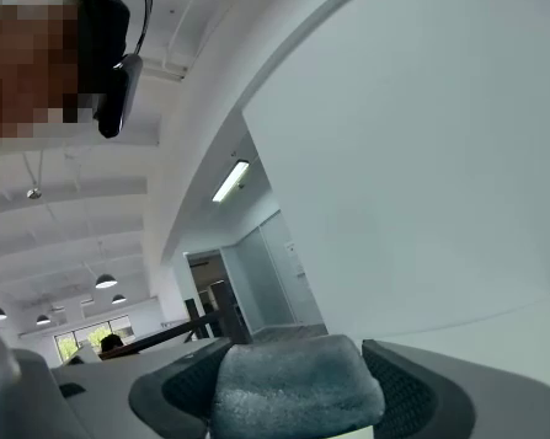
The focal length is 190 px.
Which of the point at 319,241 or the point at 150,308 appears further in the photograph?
the point at 150,308

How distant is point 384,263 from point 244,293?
479.0 centimetres

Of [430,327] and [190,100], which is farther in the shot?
[190,100]

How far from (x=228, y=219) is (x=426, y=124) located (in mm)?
4974

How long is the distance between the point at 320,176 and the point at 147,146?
2.976m

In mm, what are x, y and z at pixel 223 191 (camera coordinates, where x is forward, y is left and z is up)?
(3557, 986, 550)

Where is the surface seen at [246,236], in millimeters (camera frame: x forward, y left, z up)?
(4718, 727, -429)

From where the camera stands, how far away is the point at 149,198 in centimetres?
350.4

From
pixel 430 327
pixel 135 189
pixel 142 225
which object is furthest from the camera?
pixel 142 225

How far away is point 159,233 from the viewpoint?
3040mm

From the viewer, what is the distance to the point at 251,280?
4828mm

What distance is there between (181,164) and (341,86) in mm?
1695

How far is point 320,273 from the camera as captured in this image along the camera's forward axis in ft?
2.566

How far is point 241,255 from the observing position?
16.404 feet

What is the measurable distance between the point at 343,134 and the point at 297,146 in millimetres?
233

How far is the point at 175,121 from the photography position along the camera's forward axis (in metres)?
2.001

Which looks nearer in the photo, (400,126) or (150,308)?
(400,126)

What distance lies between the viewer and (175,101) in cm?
200.9

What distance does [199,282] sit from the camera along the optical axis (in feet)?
15.564

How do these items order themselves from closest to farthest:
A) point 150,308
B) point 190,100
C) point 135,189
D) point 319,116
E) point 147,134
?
1. point 319,116
2. point 190,100
3. point 147,134
4. point 135,189
5. point 150,308

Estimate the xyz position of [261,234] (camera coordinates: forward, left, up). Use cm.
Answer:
(430.0, 31.8, -33.6)

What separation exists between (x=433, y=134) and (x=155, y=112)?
122.62 inches

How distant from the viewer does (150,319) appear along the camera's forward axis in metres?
6.235
